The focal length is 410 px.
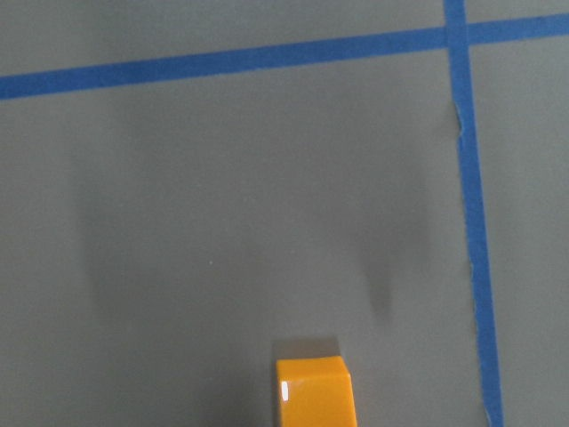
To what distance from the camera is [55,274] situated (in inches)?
7.31

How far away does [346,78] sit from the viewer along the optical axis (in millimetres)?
189

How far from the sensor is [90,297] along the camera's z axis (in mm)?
187

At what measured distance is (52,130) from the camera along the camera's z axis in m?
0.181

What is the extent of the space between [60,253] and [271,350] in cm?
10.6

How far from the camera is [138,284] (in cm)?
18.9

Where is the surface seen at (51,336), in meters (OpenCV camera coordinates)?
(-0.107, 0.057, 0.187)

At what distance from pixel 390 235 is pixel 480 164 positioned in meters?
0.055

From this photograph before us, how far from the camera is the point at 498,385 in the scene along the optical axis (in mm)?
205

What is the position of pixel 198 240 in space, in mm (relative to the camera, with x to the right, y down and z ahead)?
(-40, 13, 189)

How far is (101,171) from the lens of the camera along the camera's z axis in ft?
0.604

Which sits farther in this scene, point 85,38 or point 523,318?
point 523,318

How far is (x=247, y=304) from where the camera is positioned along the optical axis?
0.633ft

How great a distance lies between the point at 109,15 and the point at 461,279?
20.2cm

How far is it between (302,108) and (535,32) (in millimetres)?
117

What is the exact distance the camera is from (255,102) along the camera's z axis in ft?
0.612

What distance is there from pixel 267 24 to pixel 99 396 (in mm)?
187

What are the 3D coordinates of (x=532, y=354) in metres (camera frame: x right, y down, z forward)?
(0.123, 0.071, 0.205)

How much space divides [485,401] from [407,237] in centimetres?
9.3
